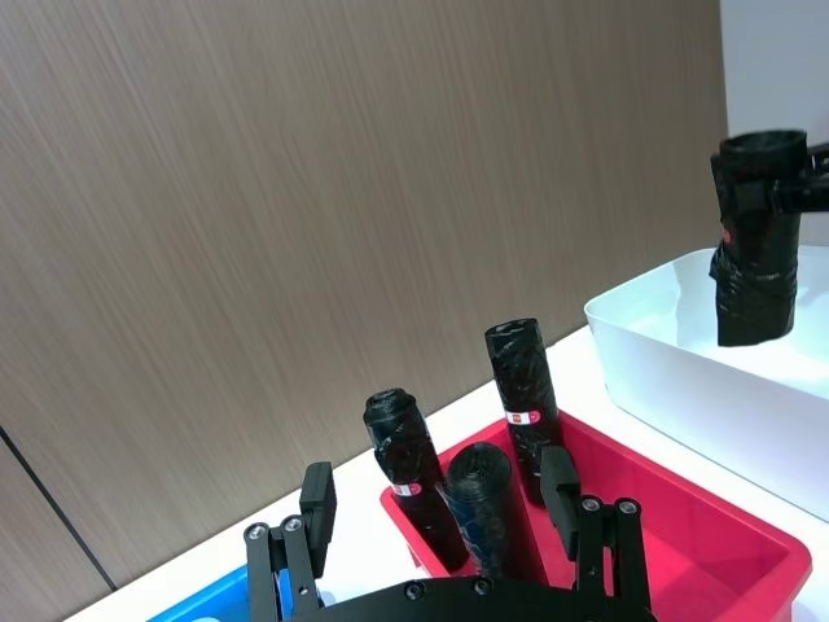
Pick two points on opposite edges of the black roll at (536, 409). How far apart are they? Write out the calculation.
Actual span ~ 4.3 cm
Endpoints: (506, 417), (556, 405)
Span in the image = sqrt((556 - 506)**2 + (417 - 405)**2) = 51 px
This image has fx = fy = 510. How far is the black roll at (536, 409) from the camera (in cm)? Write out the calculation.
Distance = focal length * actual span / span in the image = 510 * 4.3 / 51 = 43.0 cm
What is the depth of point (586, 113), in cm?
66.8
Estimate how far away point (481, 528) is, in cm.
26.1
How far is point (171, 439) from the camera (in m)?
0.504
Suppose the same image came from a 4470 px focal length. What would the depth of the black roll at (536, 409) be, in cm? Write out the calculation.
Distance = focal length * actual span / span in the image = 4470 * 4.3 / 51 = 376.9 cm
